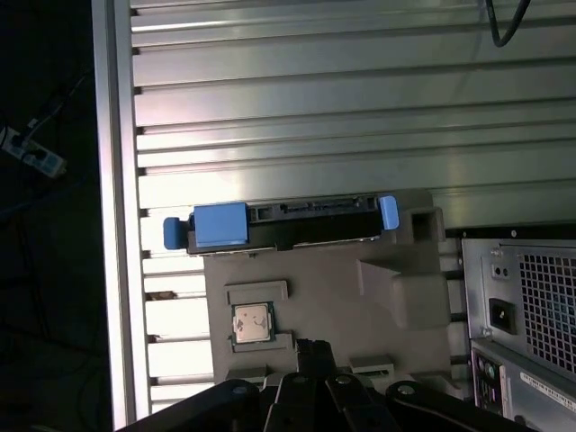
In the real world, how wide is the small square silver processor chip, in inches? Answer: Approx. 1.3 in.
The small square silver processor chip is how far from the camera, in inches? Answer: Approx. 12.6 in.
